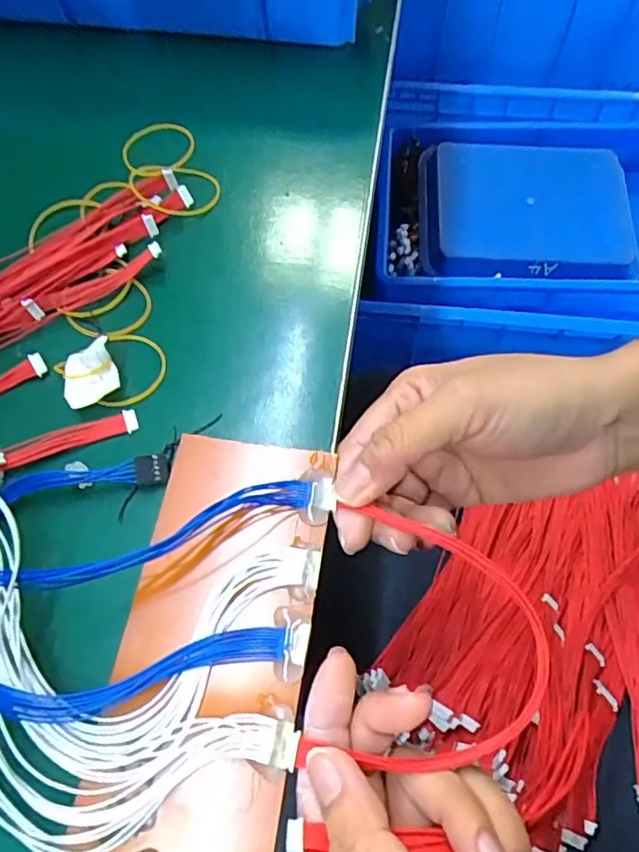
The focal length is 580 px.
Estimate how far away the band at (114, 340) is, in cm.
29.4
